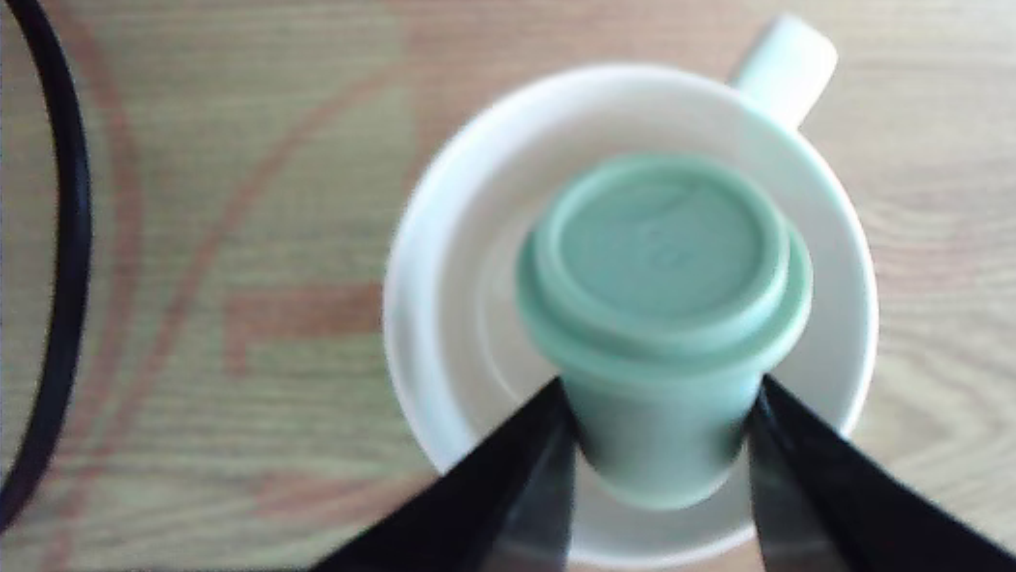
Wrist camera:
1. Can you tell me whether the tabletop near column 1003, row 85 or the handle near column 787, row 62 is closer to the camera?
Pretty sure it's the handle.
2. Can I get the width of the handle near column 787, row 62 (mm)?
Maybe 16 millimeters.
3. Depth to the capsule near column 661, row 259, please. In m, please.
0.089 meters or so.
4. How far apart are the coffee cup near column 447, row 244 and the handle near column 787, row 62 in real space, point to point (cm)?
Estimated: 7.3 centimeters.
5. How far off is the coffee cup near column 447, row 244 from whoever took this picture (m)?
The camera is 0.164 meters from the coffee cup near column 447, row 244.
